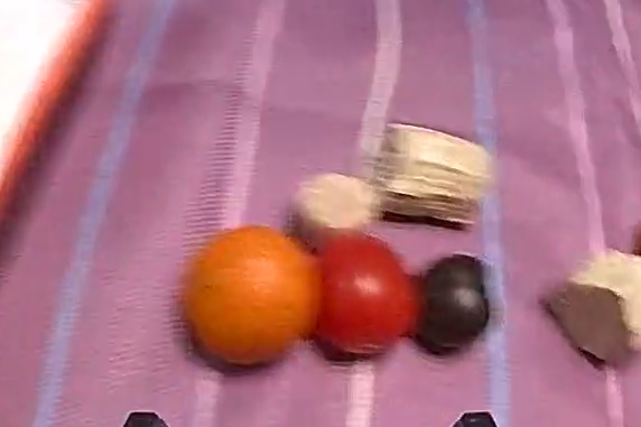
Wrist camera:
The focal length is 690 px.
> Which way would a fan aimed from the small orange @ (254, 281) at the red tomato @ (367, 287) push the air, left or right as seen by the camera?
right
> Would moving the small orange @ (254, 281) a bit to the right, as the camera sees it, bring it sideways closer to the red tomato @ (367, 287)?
yes
